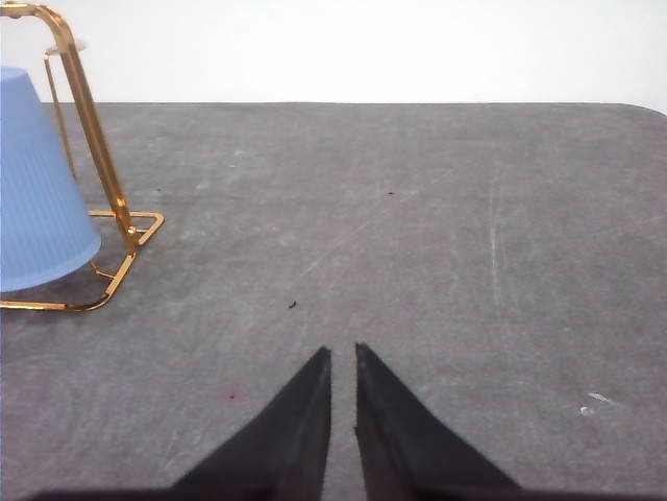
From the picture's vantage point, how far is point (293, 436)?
0.08m

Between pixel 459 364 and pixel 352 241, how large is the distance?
5.62 inches

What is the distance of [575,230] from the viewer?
0.39 m

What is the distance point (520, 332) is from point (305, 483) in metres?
0.24

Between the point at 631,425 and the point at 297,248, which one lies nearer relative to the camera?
the point at 631,425

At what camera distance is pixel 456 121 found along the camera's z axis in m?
0.61

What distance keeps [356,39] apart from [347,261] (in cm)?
40.7

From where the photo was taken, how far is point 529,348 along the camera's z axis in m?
0.28

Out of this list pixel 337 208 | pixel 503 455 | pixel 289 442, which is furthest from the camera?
pixel 337 208

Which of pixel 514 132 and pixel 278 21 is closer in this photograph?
pixel 514 132

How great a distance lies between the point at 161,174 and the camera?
1.590 feet

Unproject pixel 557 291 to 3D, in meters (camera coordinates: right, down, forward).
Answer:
(0.146, 0.029, 0.323)

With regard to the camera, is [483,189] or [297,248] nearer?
[297,248]

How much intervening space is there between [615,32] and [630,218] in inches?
13.81

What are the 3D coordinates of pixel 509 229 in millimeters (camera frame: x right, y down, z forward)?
(138, -17, 390)

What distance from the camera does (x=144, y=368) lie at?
270mm

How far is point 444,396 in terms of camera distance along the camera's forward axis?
9.91 inches

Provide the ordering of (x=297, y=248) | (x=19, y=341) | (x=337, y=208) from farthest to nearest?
(x=337, y=208) > (x=297, y=248) > (x=19, y=341)

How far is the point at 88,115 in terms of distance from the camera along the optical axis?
30.1 centimetres

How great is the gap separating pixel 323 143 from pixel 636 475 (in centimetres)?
43.7

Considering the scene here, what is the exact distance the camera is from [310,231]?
391 mm

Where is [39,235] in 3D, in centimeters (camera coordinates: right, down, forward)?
(-16.9, -0.8, 26.4)

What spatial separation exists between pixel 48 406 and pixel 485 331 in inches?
9.77
